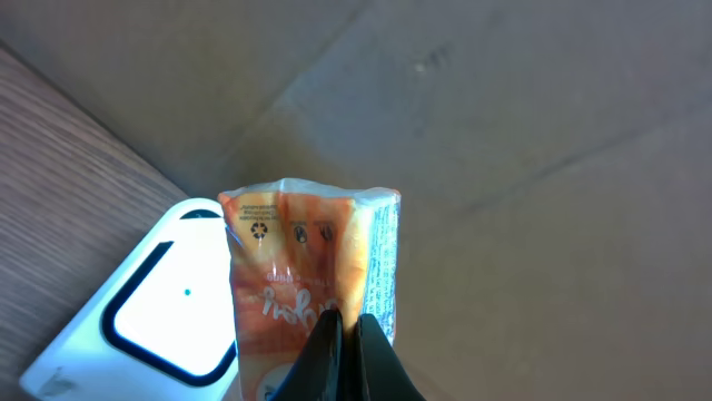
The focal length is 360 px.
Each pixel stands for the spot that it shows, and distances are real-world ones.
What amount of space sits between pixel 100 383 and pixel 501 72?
0.845 feet

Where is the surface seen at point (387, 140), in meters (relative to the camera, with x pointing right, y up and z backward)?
(0.023, 0.038, -0.234)

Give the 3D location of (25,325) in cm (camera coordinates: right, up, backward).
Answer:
(-18.7, -7.2, -20.5)

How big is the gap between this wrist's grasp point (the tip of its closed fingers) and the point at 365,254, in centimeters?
2.0

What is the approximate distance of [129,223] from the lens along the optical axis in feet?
0.873

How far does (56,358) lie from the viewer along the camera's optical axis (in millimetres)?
168

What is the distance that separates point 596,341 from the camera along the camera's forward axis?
0.977ft

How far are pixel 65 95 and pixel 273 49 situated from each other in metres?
0.183

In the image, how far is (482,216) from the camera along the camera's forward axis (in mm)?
251

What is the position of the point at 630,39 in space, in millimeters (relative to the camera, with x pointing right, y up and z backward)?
(129, 74, -166)

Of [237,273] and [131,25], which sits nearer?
[237,273]

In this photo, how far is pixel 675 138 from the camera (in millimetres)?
187

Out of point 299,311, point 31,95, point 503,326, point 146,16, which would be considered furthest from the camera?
point 503,326

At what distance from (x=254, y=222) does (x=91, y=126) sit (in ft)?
0.834

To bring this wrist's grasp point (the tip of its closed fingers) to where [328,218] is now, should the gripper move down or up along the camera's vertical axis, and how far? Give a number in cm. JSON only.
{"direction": "up", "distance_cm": 2.9}

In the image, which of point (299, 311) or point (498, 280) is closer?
point (299, 311)

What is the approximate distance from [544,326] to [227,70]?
1.041 feet

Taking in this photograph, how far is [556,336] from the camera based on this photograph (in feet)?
1.006

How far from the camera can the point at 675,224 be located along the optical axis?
0.216 meters

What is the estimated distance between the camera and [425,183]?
247 millimetres

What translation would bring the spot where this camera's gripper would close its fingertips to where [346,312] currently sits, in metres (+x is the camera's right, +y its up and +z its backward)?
(-0.001, 0.006, 0.003)

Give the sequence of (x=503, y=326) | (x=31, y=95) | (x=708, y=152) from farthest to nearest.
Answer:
(x=503, y=326), (x=31, y=95), (x=708, y=152)

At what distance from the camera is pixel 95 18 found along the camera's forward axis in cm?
23.5

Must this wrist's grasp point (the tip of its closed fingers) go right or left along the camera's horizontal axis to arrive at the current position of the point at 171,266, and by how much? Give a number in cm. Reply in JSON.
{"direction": "left", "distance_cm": 10.0}

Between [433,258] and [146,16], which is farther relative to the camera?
[433,258]

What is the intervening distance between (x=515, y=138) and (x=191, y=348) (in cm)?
21.8

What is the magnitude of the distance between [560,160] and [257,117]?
19.4 centimetres
